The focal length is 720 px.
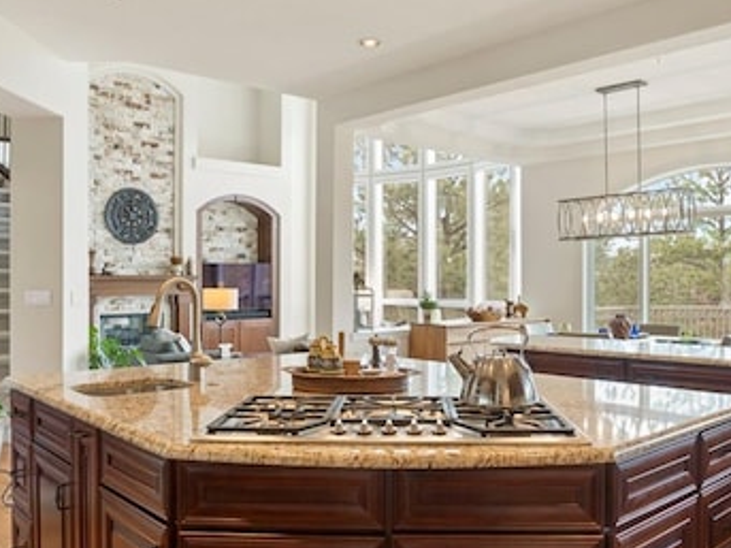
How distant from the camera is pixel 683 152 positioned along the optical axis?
24.8 ft

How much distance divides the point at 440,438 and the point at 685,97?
20.4 ft

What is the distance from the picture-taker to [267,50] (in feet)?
16.7

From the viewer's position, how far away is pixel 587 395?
2357mm

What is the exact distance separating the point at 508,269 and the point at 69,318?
5.73 metres

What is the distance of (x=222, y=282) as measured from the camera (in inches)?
427

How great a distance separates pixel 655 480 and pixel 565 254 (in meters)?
7.02

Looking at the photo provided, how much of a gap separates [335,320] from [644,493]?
15.1 feet

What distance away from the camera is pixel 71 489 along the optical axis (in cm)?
222

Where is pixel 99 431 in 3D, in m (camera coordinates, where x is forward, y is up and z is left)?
(2.09, -0.46, 0.78)

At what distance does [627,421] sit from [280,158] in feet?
33.3

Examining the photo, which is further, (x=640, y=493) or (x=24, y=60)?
(x=24, y=60)

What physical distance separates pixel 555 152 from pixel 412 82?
3540 mm

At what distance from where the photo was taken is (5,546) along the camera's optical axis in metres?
3.51

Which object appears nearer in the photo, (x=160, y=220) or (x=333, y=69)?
(x=333, y=69)

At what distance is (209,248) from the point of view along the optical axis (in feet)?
36.0

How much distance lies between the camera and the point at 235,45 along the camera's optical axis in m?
4.99

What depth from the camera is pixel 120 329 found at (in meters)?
9.68

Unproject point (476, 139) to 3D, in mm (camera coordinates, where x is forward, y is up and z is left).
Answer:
(8194, 1526, -1268)

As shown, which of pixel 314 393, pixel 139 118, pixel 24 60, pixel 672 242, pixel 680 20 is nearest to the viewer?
pixel 314 393

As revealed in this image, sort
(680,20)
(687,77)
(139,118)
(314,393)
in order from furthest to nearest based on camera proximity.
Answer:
(139,118)
(687,77)
(680,20)
(314,393)

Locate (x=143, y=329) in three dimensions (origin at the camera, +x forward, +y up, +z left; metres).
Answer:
(9.50, -0.74, 2.92)

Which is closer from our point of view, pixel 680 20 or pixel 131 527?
pixel 131 527
